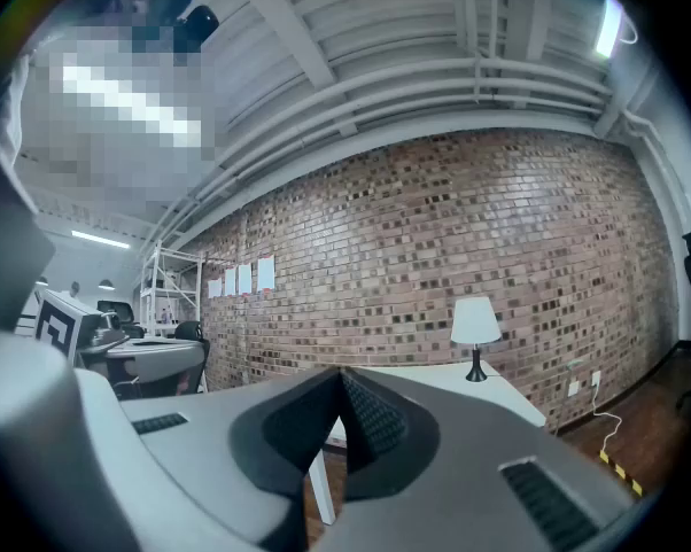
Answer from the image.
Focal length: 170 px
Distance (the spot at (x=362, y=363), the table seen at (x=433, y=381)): 455 mm
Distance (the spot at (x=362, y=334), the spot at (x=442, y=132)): 1585 mm
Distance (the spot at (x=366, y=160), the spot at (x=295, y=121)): 822 mm
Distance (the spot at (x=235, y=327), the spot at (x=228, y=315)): 172 mm
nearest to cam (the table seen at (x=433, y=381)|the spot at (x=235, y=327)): the table seen at (x=433, y=381)
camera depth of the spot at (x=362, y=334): 1025 mm
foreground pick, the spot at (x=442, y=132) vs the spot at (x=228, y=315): the spot at (x=442, y=132)
